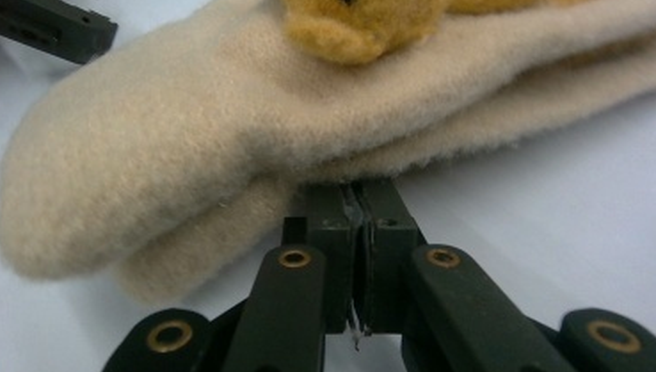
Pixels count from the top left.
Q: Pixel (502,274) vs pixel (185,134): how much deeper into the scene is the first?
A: Roughly 2.6 centimetres.
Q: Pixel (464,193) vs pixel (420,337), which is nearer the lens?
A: Pixel (420,337).
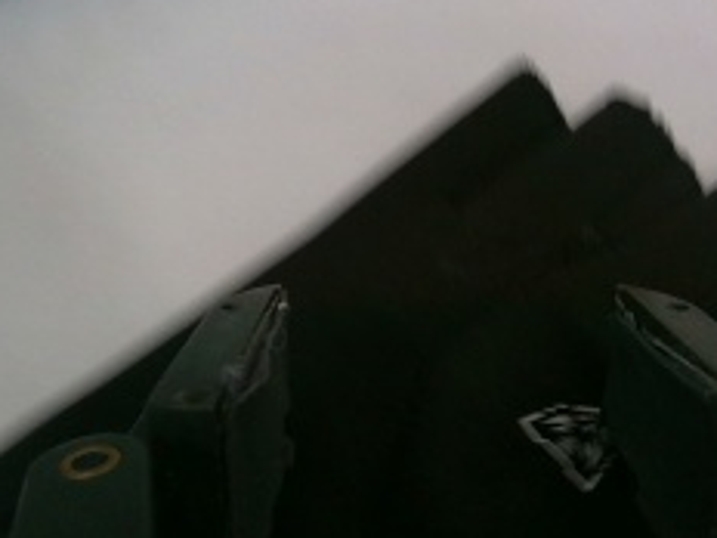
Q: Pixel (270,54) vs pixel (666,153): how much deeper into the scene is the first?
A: Roughly 3.1 centimetres.
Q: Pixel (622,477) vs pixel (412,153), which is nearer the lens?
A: Pixel (622,477).
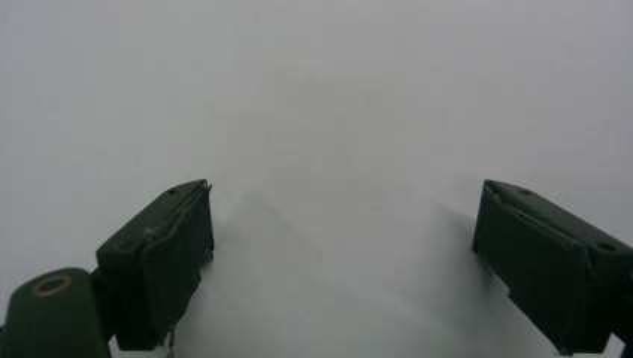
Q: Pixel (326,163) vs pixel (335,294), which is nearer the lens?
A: Pixel (335,294).
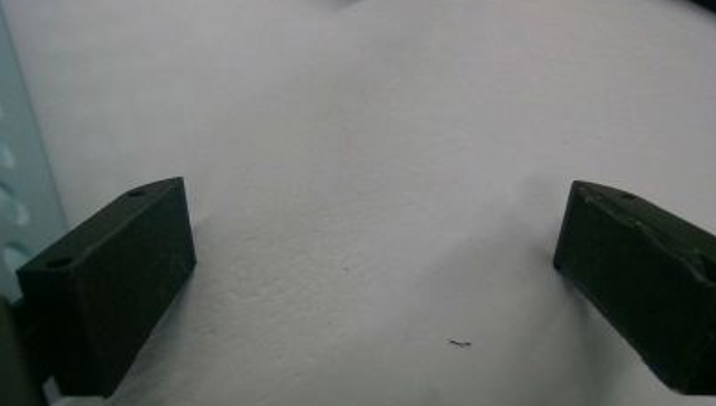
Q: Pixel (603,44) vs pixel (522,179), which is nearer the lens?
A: Pixel (522,179).
